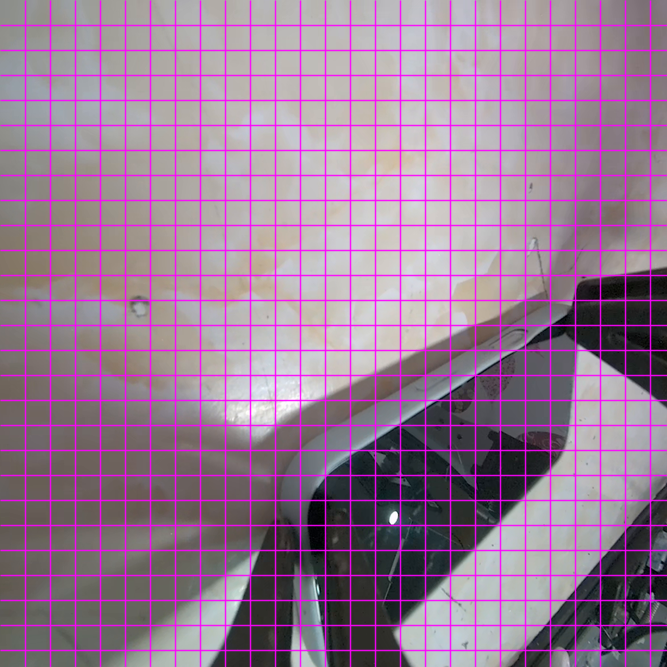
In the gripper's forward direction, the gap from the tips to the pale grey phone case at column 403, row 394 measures 3 cm.
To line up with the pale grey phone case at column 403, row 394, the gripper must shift right.
